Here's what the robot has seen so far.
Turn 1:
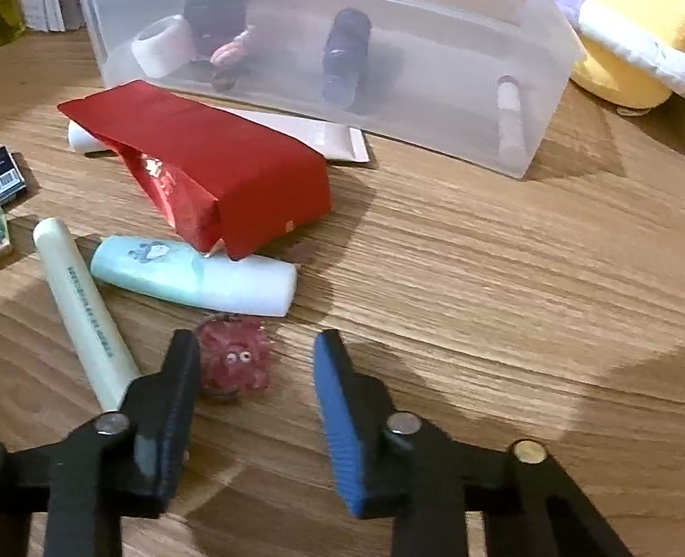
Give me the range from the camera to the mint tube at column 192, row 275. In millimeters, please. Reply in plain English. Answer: The mint tube at column 192, row 275 sits 129 mm from the camera.
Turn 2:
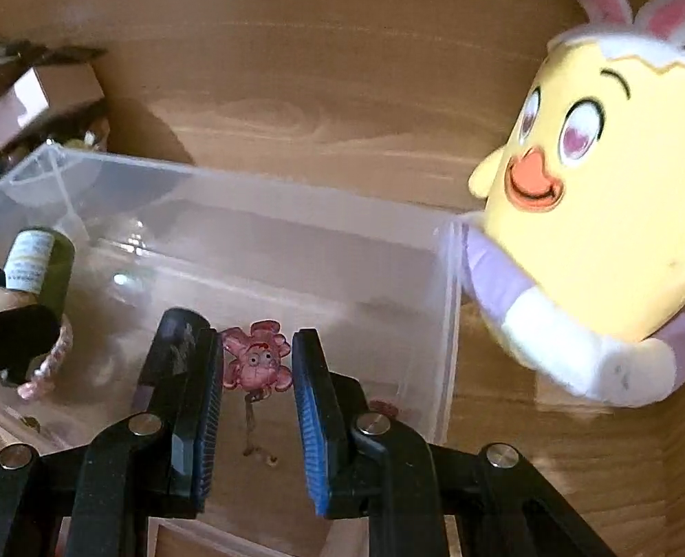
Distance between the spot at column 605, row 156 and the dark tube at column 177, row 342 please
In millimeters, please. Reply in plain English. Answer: Measured point to point, the spot at column 605, row 156 and the dark tube at column 177, row 342 are 204 mm apart.
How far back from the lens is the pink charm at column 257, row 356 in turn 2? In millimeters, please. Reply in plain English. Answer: The range from the camera to the pink charm at column 257, row 356 in turn 2 is 121 mm.
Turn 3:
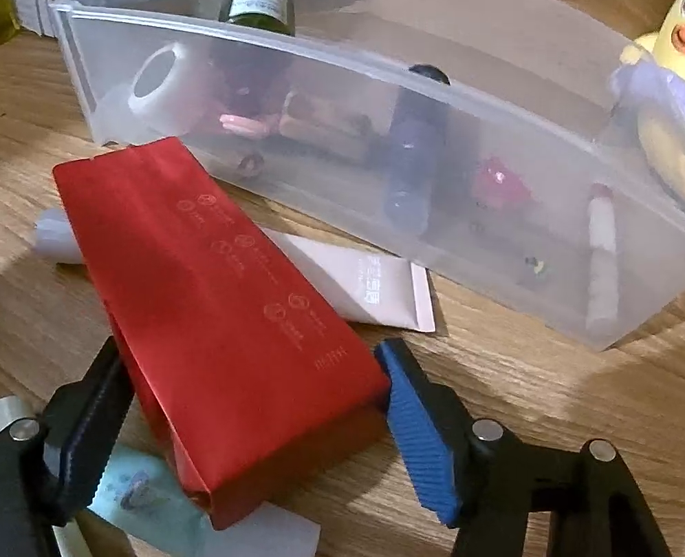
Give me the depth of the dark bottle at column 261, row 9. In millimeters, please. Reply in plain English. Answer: The dark bottle at column 261, row 9 sits 166 mm from the camera.
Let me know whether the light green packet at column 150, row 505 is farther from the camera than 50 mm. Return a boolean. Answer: true
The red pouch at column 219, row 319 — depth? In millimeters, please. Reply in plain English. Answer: The range from the camera to the red pouch at column 219, row 319 is 102 mm.
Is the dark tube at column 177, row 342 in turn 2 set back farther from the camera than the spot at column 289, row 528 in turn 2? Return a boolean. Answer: true
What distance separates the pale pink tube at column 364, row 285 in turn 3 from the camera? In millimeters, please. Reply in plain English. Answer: The distance from the camera to the pale pink tube at column 364, row 285 in turn 3 is 146 mm.
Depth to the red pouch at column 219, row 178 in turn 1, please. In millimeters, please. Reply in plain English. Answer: The range from the camera to the red pouch at column 219, row 178 in turn 1 is 125 mm.
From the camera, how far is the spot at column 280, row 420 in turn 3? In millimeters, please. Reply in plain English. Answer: The camera's distance to the spot at column 280, row 420 in turn 3 comes out to 90 mm.
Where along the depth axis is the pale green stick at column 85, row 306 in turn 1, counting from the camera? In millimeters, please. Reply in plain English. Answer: From the lens, the pale green stick at column 85, row 306 in turn 1 is about 116 mm away.
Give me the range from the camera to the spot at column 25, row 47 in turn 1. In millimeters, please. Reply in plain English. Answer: The depth of the spot at column 25, row 47 in turn 1 is 265 mm.
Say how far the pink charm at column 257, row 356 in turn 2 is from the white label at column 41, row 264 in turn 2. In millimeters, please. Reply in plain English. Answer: Between the pink charm at column 257, row 356 in turn 2 and the white label at column 41, row 264 in turn 2, the distance is 151 mm.
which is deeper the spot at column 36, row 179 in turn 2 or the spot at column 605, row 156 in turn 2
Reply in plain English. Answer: Comparing how far the spot at column 36, row 179 in turn 2 and the spot at column 605, row 156 in turn 2 are from the camera, the farther is the spot at column 36, row 179 in turn 2.
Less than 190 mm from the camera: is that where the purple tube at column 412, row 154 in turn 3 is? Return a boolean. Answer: true
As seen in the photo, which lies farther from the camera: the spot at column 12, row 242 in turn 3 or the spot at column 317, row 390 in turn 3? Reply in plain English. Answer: Of the spot at column 12, row 242 in turn 3 and the spot at column 317, row 390 in turn 3, the one farther from the camera is the spot at column 12, row 242 in turn 3.
